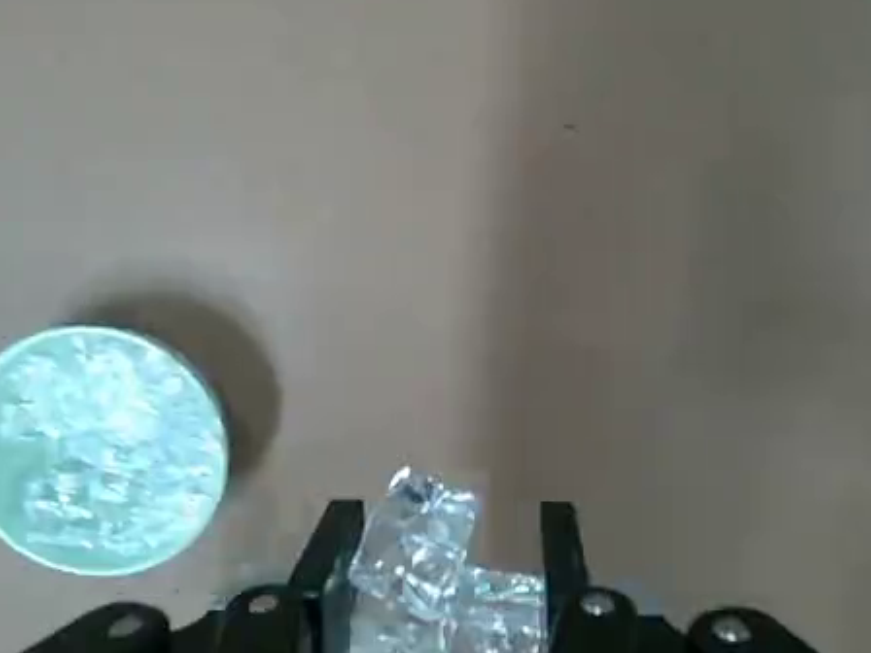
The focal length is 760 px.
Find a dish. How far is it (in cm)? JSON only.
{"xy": [92, 447], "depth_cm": 40.7}
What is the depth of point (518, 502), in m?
0.461
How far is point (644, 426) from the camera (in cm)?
45.8
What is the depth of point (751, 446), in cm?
46.4
